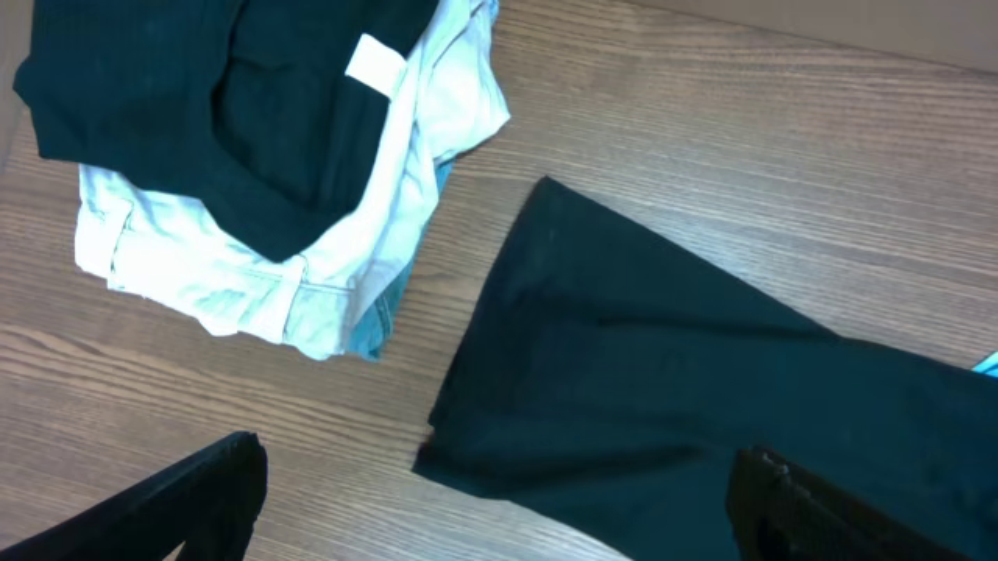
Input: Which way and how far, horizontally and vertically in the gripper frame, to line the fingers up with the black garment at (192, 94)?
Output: The gripper should go 16.4 cm left and 4.4 cm up.
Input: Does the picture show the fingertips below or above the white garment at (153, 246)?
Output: In the picture, the fingertips are below the white garment at (153, 246).
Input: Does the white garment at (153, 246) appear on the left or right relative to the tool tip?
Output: Left, judging by the image.
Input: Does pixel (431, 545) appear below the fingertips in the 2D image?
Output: Yes.
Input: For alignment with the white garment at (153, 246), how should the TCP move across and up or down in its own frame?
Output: To center the white garment at (153, 246) on the tool axis, the gripper moves 23.1 cm left and 5.4 cm down.
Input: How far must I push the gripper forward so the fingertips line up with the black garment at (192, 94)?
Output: 21.3 cm in the pointing direction.
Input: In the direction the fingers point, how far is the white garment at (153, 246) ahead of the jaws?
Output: Something like 24.0 cm.
